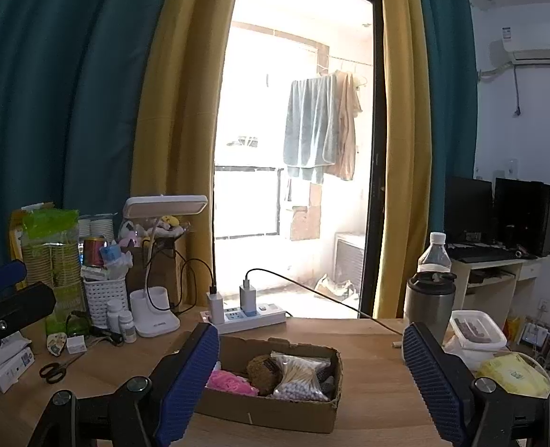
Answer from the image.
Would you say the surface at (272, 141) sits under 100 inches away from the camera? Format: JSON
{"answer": true}
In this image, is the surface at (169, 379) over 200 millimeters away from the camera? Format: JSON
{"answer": false}
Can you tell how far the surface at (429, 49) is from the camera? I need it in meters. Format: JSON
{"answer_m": 0.998}
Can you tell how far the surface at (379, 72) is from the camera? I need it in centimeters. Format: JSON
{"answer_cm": 123.1}
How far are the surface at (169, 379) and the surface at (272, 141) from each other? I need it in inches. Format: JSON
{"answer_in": 82.5}
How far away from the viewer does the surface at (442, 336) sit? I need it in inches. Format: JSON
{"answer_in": 16.4}
